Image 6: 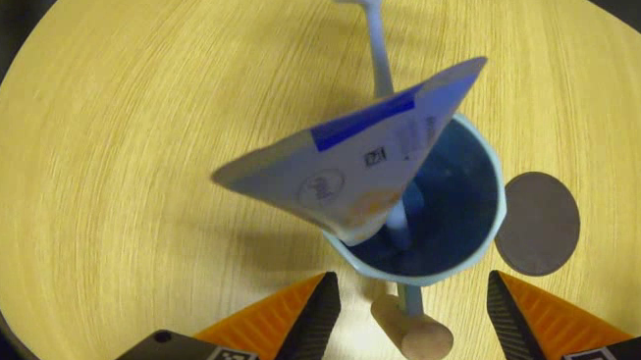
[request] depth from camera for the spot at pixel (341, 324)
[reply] 21.5 cm.
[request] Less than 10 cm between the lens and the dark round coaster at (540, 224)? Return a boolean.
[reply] False
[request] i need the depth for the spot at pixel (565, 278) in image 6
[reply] 20.9 cm.
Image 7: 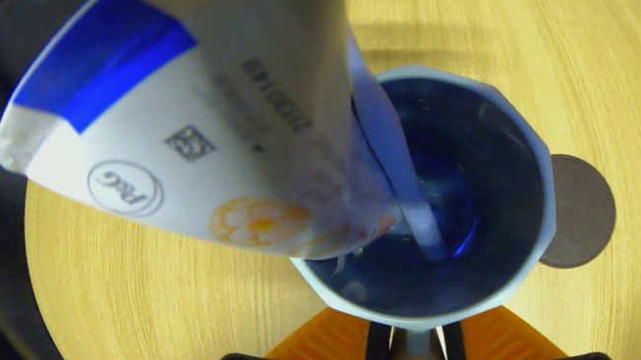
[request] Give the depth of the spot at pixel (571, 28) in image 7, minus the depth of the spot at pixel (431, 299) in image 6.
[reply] 5.1 cm.
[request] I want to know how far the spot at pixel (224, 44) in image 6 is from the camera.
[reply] 26.1 cm.
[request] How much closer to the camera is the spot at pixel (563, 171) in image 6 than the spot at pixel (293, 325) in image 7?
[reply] 6.0 cm.
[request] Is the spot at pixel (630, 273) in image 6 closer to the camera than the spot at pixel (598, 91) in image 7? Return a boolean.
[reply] True
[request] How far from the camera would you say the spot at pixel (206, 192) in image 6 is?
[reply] 23.5 cm.
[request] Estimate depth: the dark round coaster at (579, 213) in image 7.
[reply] 23.0 cm.
